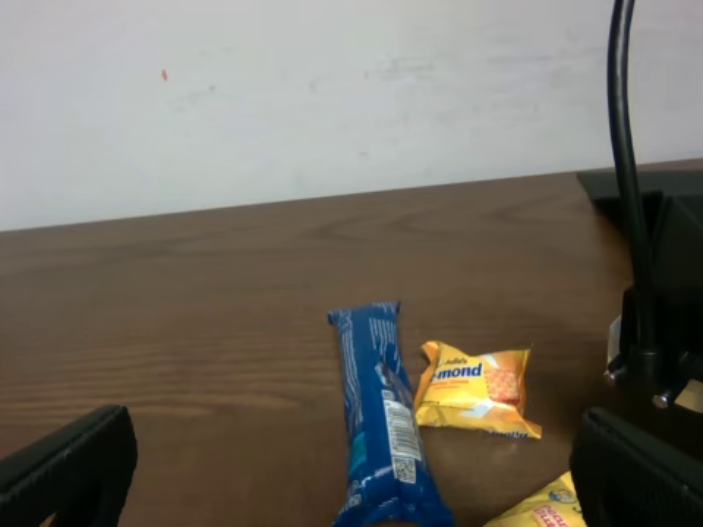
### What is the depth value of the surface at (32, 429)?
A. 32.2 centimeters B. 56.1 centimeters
A. 32.2 centimeters

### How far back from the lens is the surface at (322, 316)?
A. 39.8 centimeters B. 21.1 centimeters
A. 39.8 centimeters

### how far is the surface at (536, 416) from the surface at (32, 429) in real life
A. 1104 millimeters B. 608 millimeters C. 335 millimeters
C. 335 millimeters

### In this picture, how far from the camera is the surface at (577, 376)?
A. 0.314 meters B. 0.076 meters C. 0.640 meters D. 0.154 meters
A. 0.314 meters

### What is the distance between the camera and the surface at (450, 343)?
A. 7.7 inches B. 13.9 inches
B. 13.9 inches

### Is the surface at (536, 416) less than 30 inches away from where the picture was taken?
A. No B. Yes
B. Yes

